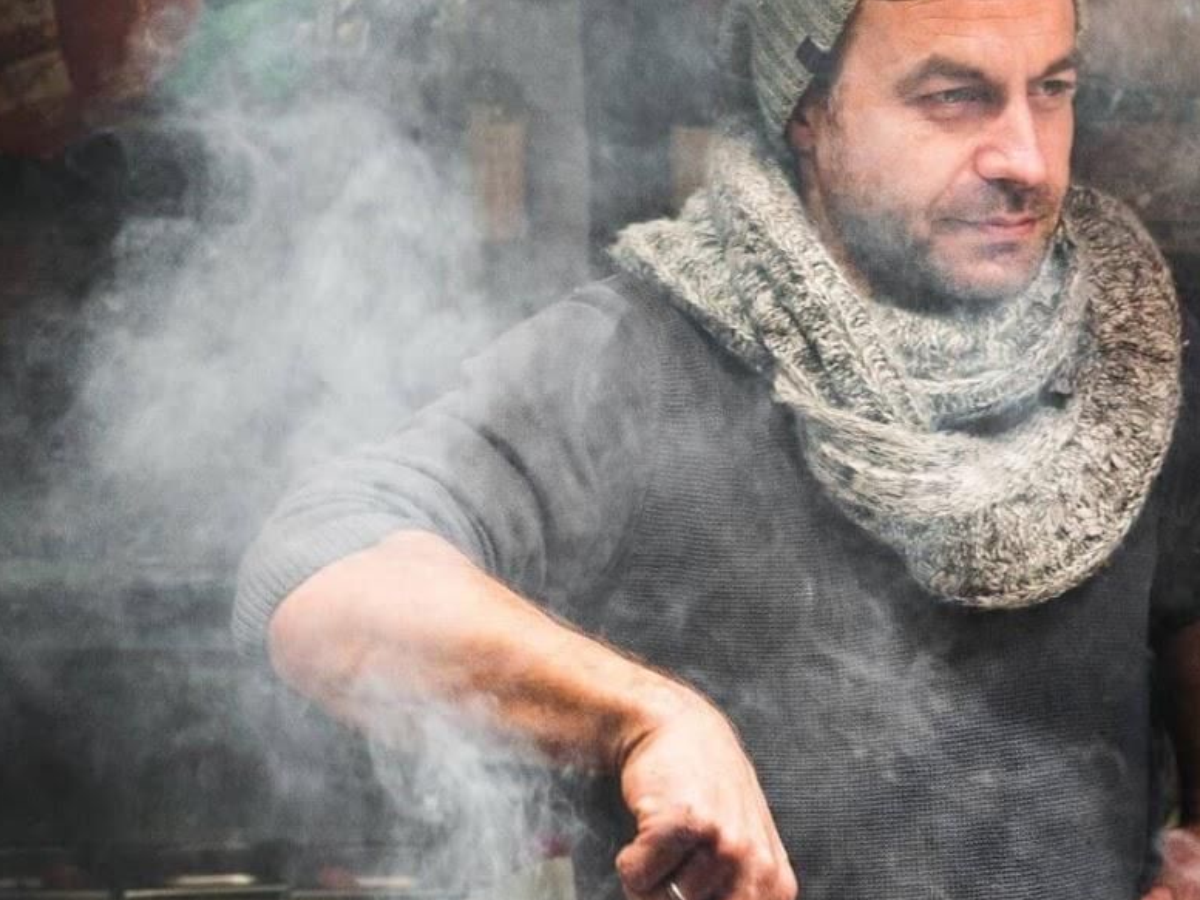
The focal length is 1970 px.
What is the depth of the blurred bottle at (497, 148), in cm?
386.3
